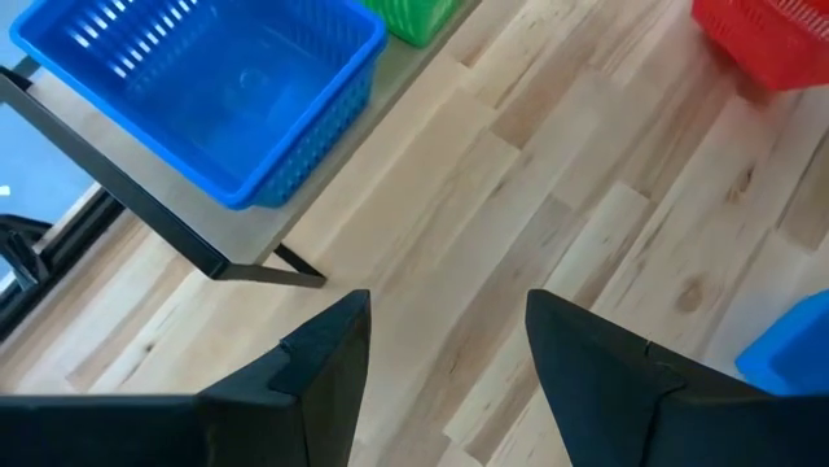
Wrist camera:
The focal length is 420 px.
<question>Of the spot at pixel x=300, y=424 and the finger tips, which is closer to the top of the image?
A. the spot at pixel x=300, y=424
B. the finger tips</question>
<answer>B</answer>
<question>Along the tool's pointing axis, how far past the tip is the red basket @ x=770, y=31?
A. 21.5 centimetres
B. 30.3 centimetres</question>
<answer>B</answer>
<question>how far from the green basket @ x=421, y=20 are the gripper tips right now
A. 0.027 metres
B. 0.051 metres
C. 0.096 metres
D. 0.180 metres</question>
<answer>D</answer>
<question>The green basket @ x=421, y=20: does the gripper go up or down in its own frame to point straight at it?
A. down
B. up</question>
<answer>B</answer>
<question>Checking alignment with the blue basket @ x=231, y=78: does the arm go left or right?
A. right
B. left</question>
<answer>B</answer>
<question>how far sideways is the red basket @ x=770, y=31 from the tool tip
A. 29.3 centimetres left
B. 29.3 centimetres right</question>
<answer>B</answer>
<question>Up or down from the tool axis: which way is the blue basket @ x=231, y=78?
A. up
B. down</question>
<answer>A</answer>
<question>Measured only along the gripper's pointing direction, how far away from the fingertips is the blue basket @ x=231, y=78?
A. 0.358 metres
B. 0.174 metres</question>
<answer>B</answer>
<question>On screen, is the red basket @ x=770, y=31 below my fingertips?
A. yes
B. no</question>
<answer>B</answer>
